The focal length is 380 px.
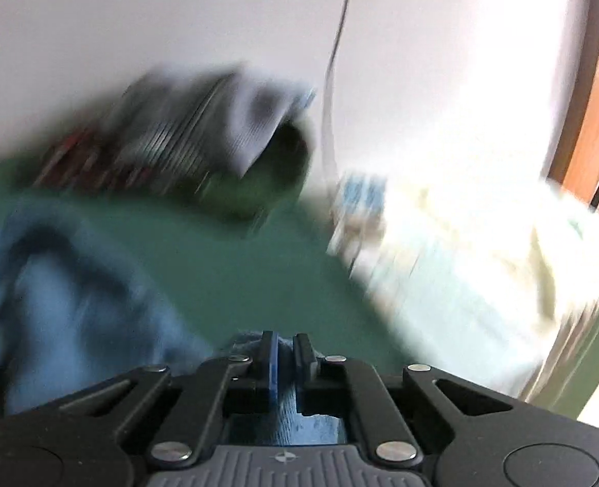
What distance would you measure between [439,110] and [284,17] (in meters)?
0.360

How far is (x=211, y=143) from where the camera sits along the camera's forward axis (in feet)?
1.214

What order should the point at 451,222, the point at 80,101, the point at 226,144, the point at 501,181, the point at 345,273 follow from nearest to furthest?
the point at 345,273 → the point at 226,144 → the point at 80,101 → the point at 451,222 → the point at 501,181

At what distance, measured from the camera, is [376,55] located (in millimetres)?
583

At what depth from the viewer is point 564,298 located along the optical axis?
0.496 meters

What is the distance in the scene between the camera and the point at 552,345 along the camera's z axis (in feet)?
1.459

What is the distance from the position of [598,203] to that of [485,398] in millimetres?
1323

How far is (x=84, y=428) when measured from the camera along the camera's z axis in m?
0.056

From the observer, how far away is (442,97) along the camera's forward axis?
671 millimetres

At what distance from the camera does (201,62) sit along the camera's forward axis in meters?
0.504

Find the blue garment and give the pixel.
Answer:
(30,293)

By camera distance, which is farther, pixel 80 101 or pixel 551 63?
pixel 551 63

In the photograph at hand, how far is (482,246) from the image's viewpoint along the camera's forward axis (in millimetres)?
597

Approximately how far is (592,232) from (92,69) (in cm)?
105.3

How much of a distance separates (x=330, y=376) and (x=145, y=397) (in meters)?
0.048

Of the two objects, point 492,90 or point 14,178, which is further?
point 492,90

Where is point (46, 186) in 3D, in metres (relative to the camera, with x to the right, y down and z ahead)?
(-0.294, -0.069, 0.369)

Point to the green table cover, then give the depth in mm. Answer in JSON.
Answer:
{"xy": [266, 272], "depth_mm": 298}

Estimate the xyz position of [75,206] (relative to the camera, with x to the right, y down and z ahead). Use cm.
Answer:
(-23.3, -3.9, 34.6)
